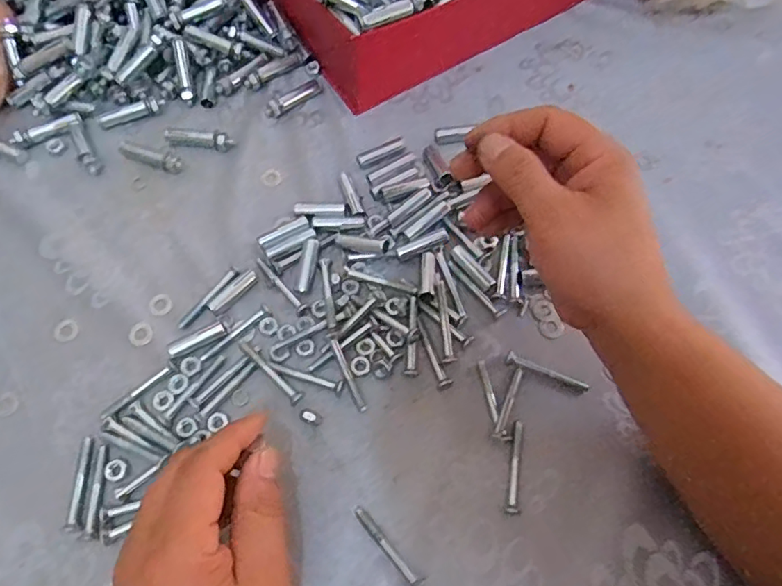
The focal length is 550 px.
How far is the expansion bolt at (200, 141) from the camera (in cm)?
44.0
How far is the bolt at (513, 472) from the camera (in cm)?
34.2
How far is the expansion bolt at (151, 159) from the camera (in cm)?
43.0
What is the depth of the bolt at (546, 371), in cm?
36.6
